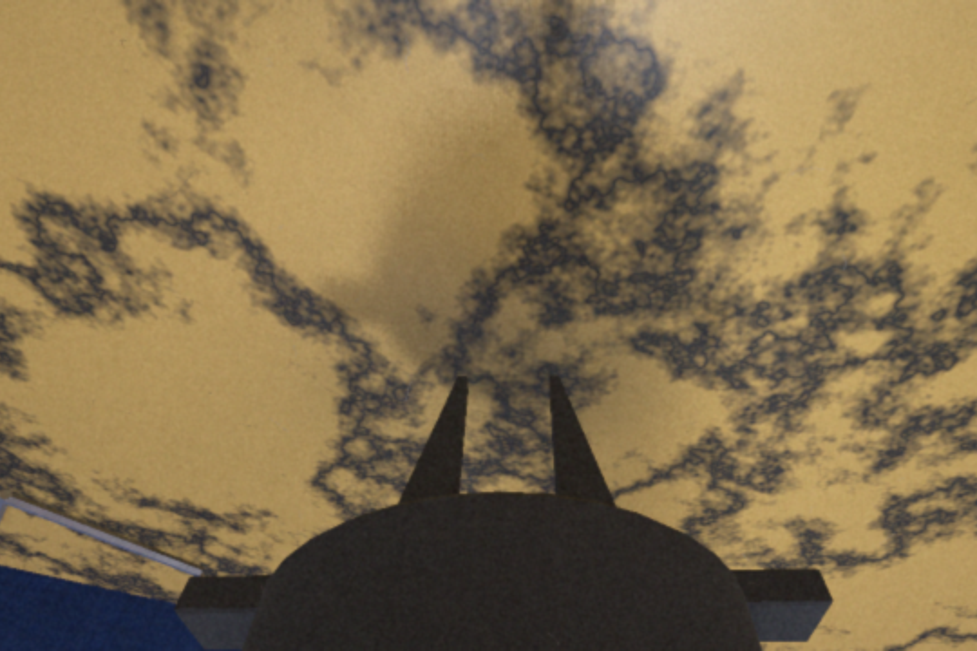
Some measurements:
**Question:** Going 0.9 in along the direction the fingers point: short of pixel <862, 346> still? (Y/N)
**Answer:** N

**Question:** What lateral offset separates the hex key from the gripper's fingertips? Answer in a sentence.
**Answer:** Seen from the wrist camera, the hex key is offset from the fingertips by 6.7 in to the left.

**Question:** Does pixel <862, 346> lie left or right of the jaws? Answer in a sentence.
**Answer:** To grasp pixel <862, 346>, the jaws have to slide right.

**Question:** How far am I from pixel <422, 346>, measured at the fingertips? Answer in a sentence.
**Answer:** The gap between the jaw tips and pixel <422, 346> is about 1.2 in.

**Question:** Approach-axis distance from fingertips to the hex key, please. Answer in a sentence.
**Answer:** Projected onto the approach axis, the distance from the fingertips to the hex key comes to 1.2 in.

